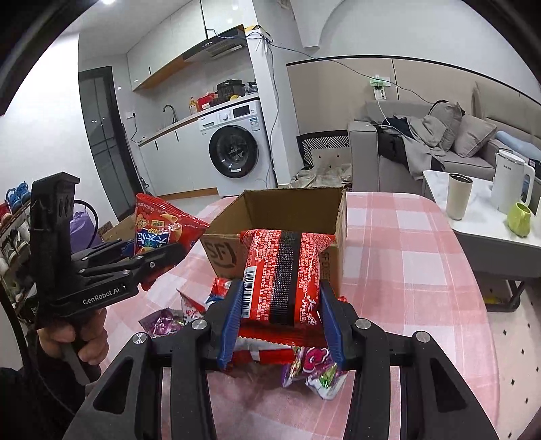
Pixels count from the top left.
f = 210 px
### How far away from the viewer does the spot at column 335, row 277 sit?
0.24 m from the camera.

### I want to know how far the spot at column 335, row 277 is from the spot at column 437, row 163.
I get 1.38 m.

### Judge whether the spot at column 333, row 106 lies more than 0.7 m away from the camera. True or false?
true

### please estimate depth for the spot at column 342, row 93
About 1.61 m.

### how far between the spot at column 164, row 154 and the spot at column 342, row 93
The distance is about 2.07 m.

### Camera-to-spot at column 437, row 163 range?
The camera is 1.04 m from the spot at column 437, row 163.

